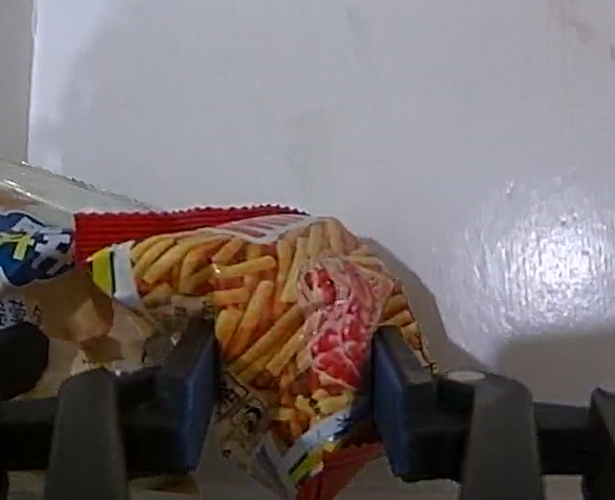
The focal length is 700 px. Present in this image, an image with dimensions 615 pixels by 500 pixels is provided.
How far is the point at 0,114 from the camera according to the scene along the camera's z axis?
26.3 cm

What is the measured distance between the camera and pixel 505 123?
205mm

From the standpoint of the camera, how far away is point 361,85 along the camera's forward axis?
0.224 meters

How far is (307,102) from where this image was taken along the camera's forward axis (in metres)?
0.231

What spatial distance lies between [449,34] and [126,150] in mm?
124

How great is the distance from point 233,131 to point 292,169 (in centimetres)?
2.7

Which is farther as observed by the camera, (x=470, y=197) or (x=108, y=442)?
(x=470, y=197)

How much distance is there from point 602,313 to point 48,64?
0.230 m

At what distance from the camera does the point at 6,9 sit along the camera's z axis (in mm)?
265

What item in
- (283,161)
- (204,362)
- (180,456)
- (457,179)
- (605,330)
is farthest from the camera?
(283,161)

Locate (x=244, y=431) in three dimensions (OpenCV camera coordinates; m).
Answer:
(-0.012, 0.035, 0.133)

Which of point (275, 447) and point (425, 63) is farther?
point (425, 63)

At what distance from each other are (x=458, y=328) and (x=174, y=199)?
10.8 cm

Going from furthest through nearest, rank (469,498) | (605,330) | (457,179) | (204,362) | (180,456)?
(457,179) > (605,330) > (204,362) > (180,456) > (469,498)

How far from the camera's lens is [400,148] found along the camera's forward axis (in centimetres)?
21.8

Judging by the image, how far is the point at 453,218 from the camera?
0.210 meters

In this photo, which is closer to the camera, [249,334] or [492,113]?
[249,334]

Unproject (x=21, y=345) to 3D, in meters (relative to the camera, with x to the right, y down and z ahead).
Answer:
(-0.074, 0.026, 0.173)

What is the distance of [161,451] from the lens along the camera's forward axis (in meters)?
0.095

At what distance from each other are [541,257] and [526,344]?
0.026 metres

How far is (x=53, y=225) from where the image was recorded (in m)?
0.182

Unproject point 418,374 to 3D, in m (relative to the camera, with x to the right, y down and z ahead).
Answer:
(0.017, 0.020, 0.110)

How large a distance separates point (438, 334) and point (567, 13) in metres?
0.105
